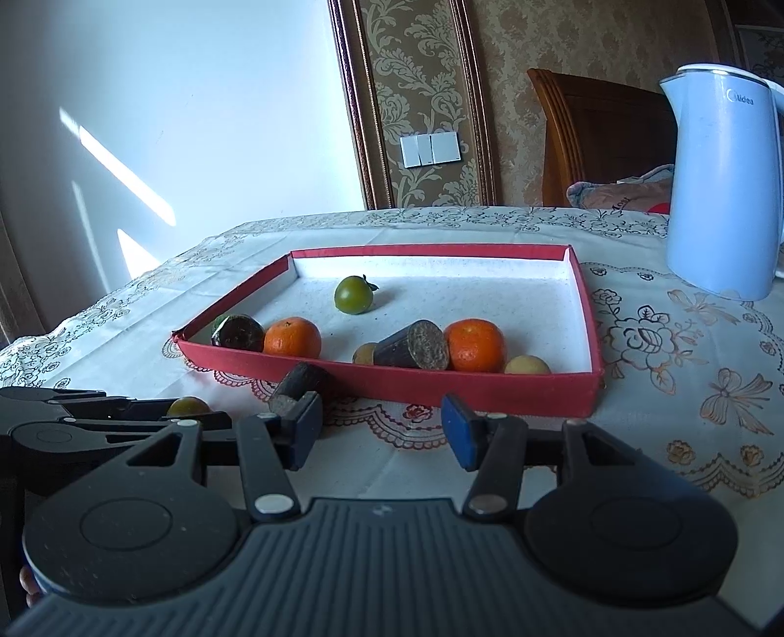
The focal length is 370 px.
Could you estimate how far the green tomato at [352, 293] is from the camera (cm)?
approx. 32.1cm
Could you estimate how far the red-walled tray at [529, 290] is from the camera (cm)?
approx. 31.5cm
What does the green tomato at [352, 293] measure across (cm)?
approx. 3.4cm
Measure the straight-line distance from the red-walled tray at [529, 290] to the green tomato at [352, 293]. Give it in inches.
approx. 6.3in
